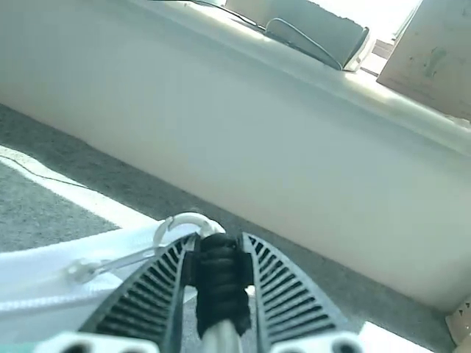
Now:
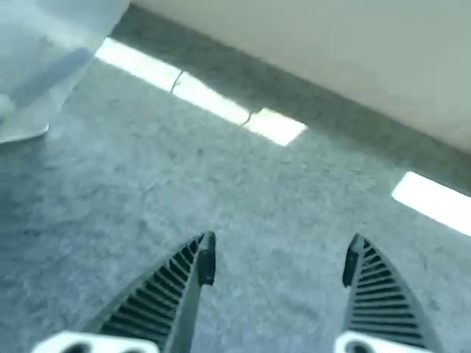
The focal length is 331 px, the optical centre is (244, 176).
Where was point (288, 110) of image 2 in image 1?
hidden
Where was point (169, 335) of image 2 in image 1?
on the gripper
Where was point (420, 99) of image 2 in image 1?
[367, 252]
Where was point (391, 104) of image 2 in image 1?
[343, 255]
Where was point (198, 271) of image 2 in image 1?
on the gripper
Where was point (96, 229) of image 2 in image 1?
out of view
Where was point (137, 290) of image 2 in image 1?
on the gripper
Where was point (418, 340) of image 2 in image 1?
on the gripper
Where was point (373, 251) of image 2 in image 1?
on the gripper
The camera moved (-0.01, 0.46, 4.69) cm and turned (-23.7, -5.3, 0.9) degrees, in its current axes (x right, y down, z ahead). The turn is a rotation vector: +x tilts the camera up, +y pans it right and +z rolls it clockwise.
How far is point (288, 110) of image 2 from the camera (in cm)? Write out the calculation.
Match in image 1: hidden, so can't triangulate
Estimated depth: about 41.5 cm
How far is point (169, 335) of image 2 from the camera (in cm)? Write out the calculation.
Match in image 1: it moves with the camera, so can't triangulate
Estimated depth: about 8.1 cm
